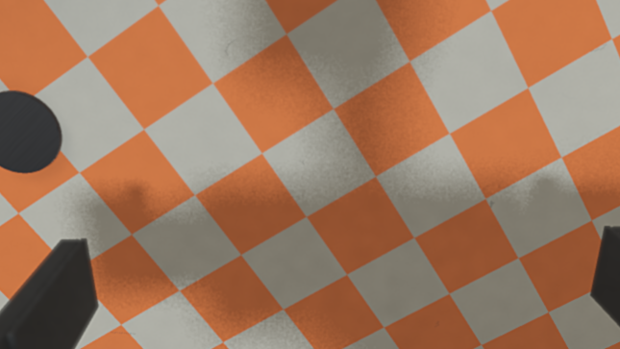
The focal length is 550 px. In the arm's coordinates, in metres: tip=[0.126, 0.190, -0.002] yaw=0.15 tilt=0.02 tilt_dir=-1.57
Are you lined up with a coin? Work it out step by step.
Coin: pixel (17, 132)
Where the gripper would land: (329, 182)
Error right in the picture ≈ -0.082 m
Error up in the picture ≈ 0.017 m
Picture right, in the arm's axes = (cos(yaw), sin(yaw)) = (cos(0.15), sin(0.15)) = (0.989, 0.149)
Picture up, in the arm's axes = (-sin(yaw), cos(yaw)) = (-0.149, 0.989)
Move = error right · picture right + error up · picture up = -0.082 · (0.989, 0.149) + 0.017 · (-0.149, 0.989) = (-0.084, 0.005) m
New position = tip + move = (0.126, 0.190) + (-0.084, 0.005) = (0.042, 0.195) m
Length of the move = √((-0.084)² + 0.005²) = 0.084 m
Lined up (within 0.02 m)? 0.084 ≥ 0.02, so no
